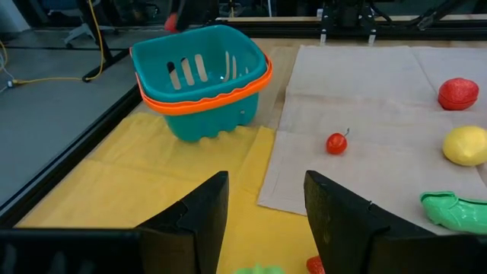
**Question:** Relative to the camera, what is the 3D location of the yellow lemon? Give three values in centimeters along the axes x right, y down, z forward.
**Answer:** 23.3, 0.2, 25.8

